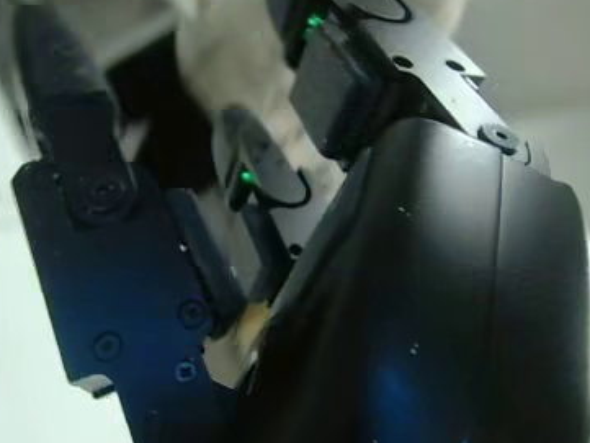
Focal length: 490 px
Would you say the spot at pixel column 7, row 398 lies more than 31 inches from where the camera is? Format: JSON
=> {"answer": false}
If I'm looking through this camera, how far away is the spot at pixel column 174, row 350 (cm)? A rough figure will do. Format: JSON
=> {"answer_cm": 7}
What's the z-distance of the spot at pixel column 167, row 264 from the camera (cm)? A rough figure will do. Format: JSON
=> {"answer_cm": 7}
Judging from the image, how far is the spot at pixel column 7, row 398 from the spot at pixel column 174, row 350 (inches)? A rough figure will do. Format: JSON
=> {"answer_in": 16}
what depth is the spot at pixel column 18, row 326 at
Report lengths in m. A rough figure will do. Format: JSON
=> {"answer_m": 0.42}
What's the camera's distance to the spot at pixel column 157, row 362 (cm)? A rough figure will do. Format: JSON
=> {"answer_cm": 7}
